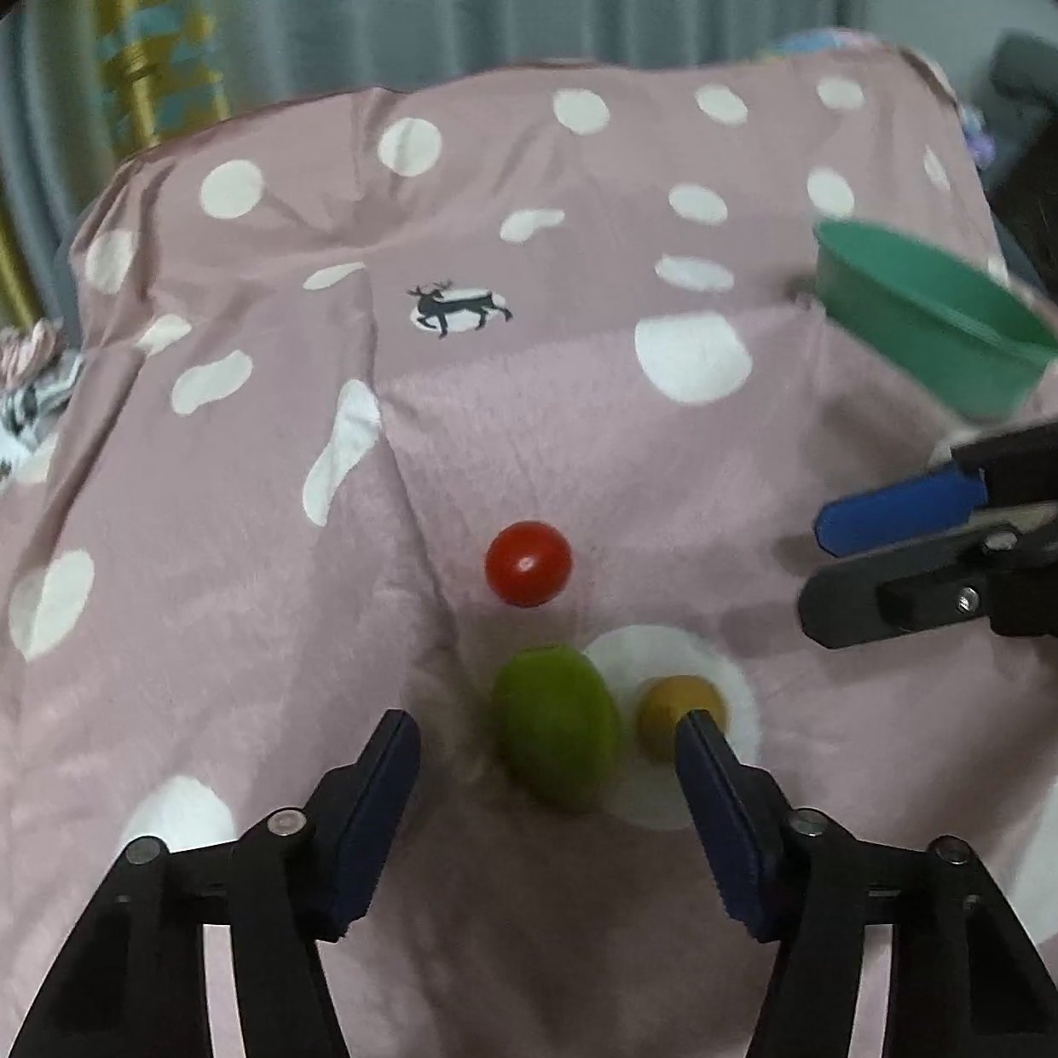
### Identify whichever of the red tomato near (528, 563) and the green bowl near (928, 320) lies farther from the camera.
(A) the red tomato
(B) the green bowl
B

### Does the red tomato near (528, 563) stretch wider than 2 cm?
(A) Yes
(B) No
A

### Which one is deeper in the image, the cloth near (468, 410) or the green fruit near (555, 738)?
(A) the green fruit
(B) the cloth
B

